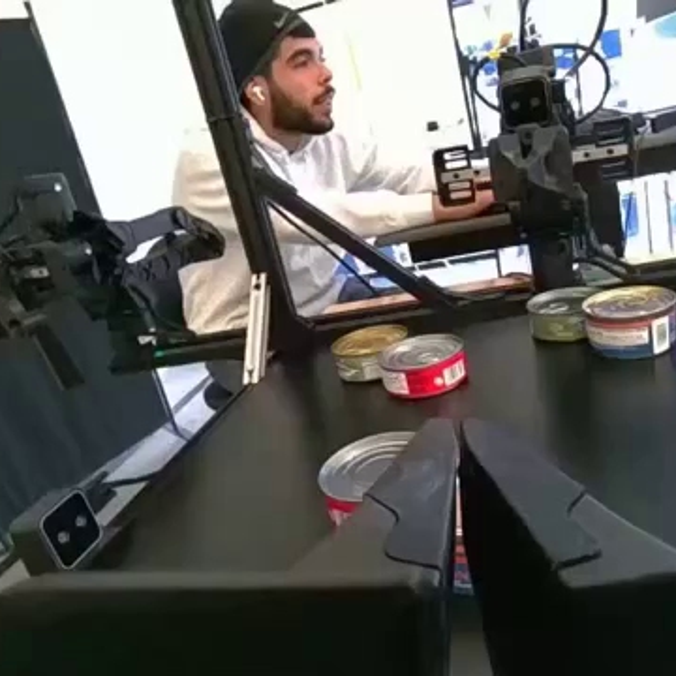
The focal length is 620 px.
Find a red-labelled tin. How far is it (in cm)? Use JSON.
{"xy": [423, 363], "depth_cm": 56.7}
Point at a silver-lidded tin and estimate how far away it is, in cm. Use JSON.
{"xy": [556, 307], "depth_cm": 63.9}
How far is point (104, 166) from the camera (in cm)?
252.2
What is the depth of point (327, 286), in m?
0.85
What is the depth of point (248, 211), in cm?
76.9
